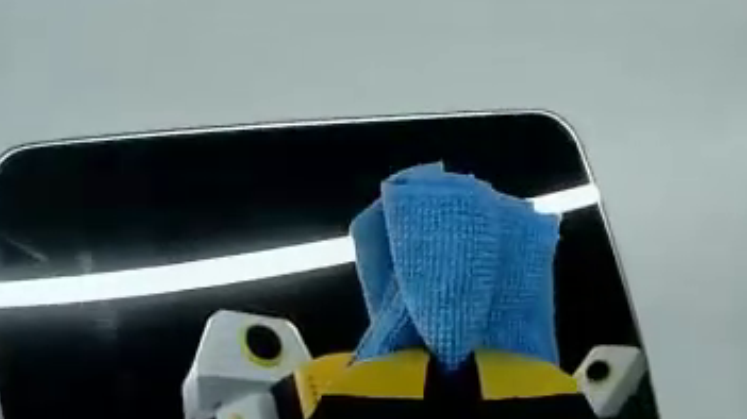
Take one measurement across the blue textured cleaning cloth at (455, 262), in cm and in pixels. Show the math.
True span ≈ 5.5 cm
Edges: (455, 175), (455, 369)
Span in the image = 369 - 175 = 194 px
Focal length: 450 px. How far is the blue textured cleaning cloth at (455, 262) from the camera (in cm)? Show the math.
Depth = focal length × true span / span in the image = 450 × 5.5 / 194 = 12.8 cm
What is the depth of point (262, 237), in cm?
13.1
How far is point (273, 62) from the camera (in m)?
0.160
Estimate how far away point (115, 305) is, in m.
0.103
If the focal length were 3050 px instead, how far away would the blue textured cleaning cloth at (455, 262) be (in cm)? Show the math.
Depth = focal length × true span / span in the image = 3050 × 5.5 / 194 = 86.5 cm
